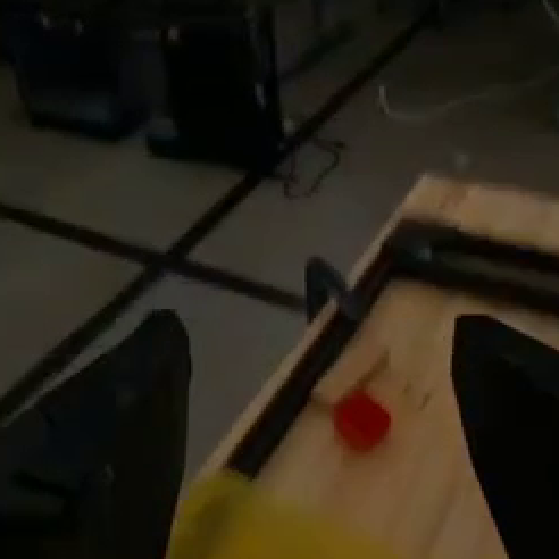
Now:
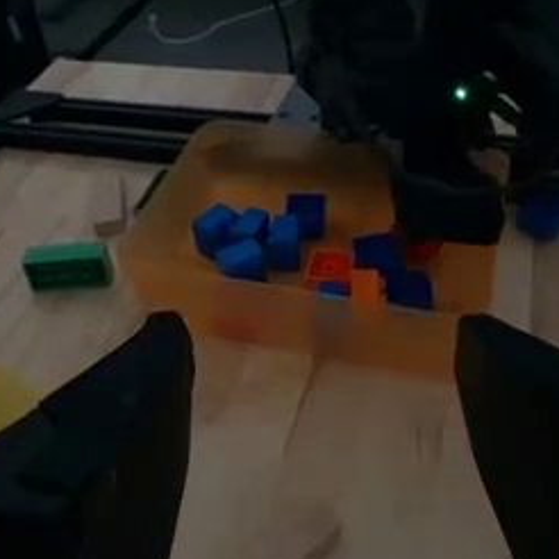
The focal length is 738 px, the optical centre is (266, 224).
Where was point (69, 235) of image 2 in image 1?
hidden
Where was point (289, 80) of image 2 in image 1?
out of view
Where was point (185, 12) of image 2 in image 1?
[414, 87]
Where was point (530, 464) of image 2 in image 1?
on the gripper
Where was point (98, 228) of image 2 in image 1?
hidden
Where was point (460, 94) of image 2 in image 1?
out of view
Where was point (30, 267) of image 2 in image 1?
hidden
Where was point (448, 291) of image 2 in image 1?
out of view
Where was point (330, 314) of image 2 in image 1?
out of view
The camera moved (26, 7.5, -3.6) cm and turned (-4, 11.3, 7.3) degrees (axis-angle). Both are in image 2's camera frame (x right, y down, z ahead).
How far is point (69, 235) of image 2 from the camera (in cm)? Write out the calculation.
Match in image 1: hidden, so can't triangulate
Depth by eye ≈ 63.6 cm
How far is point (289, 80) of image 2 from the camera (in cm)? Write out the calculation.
Match in image 1: out of view, so can't triangulate
Depth by eye ≈ 81.4 cm
